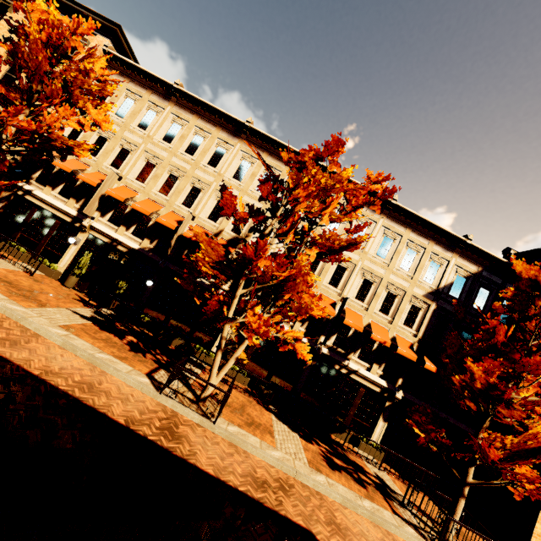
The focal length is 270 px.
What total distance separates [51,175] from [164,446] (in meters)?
17.3

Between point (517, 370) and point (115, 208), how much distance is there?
66.4 feet

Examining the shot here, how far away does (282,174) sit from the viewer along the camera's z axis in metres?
16.8

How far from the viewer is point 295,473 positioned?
8.34 meters

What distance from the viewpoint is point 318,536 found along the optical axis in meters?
6.36

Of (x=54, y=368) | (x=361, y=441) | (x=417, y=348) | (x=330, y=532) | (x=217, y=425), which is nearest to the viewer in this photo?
(x=330, y=532)

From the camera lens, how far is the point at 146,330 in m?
14.6

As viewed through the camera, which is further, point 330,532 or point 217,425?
point 217,425

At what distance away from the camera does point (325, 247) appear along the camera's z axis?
10.3m

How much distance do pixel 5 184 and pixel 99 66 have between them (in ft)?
21.4

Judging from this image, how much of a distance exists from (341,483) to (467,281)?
13.7 metres

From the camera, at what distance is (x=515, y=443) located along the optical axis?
349 inches

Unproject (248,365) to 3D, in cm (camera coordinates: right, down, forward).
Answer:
(-121, 535, 1522)

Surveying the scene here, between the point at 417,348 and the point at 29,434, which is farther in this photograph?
the point at 417,348

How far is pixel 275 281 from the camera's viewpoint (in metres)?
9.52

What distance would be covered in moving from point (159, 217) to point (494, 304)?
1683cm

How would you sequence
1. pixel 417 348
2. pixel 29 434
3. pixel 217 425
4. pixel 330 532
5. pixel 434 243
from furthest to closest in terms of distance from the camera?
pixel 434 243 > pixel 417 348 > pixel 217 425 > pixel 330 532 > pixel 29 434

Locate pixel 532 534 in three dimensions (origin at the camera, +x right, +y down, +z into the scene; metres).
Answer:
(10.32, 10.38, 10.63)

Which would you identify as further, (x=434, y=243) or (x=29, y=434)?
(x=434, y=243)

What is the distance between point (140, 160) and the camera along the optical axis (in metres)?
16.6

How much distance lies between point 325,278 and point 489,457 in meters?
10.1

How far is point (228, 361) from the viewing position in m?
9.84

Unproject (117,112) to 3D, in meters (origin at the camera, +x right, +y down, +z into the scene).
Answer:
(-9.62, -9.94, 16.97)
